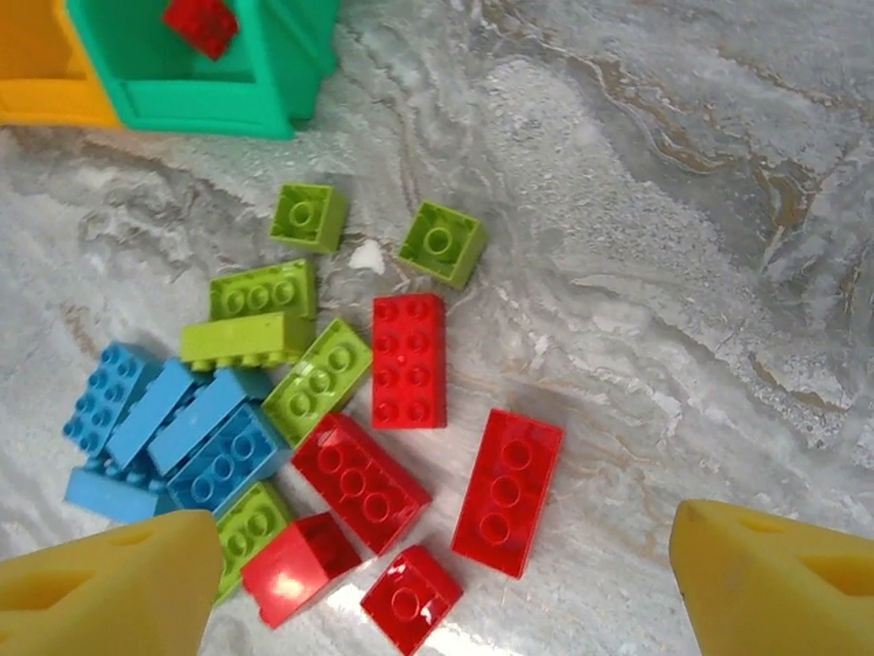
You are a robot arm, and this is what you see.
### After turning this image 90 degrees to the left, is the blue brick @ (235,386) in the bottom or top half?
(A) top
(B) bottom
B

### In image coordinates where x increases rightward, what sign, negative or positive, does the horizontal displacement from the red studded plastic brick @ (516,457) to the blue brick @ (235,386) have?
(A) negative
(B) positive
A

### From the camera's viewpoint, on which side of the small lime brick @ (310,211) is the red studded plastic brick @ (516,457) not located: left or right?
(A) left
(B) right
A

